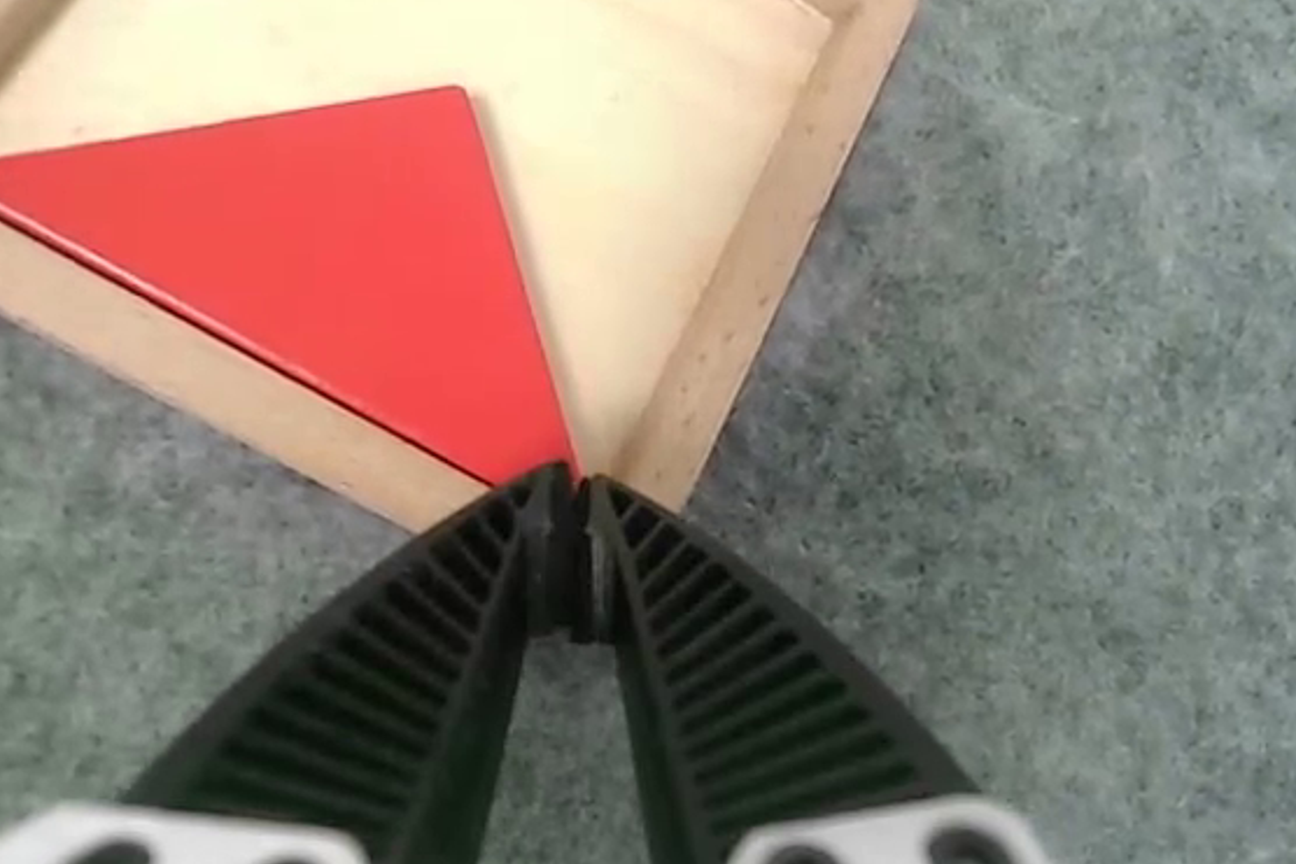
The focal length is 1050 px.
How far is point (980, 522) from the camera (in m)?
0.18
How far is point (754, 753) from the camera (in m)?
0.09
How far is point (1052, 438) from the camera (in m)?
0.19
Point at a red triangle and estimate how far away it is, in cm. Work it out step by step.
Position in the image: (336, 241)
Edges: (240, 346), (374, 100)
Apparent size = sqrt((374 - 240)^2 + (346 - 100)^2) = 280 px
Physical size: about 4.1 cm
Distance from the camera = focal length * physical size / apparent size = 1050 * 4.1 / 280 = 15.4 cm
